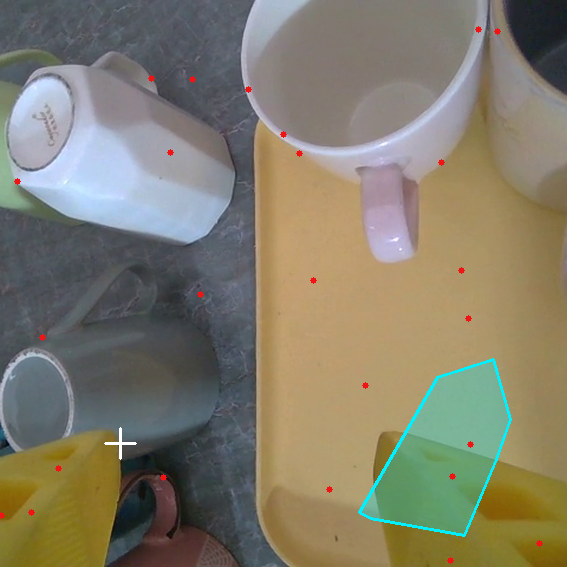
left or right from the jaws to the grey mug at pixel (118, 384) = left
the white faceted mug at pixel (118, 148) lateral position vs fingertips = 2.3 inches left
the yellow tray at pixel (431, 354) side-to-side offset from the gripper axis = 3.6 inches right
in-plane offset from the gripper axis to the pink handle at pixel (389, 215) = 1.9 inches right, 0.9 inches up
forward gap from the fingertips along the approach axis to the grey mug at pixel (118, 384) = 4.4 inches
